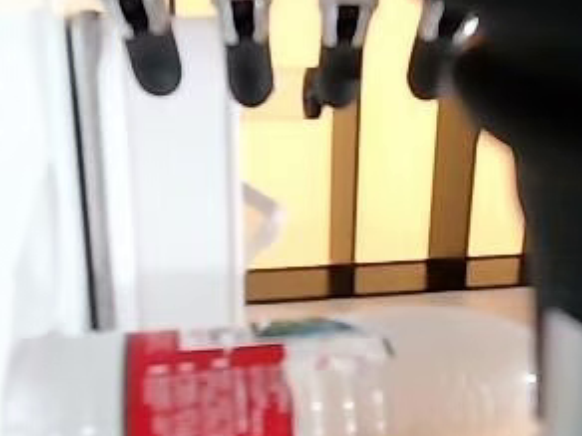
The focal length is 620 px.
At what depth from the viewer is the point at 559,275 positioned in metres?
0.065

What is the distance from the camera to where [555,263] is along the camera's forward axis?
0.065m

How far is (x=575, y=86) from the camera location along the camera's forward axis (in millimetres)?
57

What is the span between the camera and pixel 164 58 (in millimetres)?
169

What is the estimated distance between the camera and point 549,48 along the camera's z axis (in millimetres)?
57

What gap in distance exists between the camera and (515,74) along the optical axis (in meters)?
0.061

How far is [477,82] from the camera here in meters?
0.065

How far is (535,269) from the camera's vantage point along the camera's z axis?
6.8cm

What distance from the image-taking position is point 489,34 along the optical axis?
6.2 centimetres
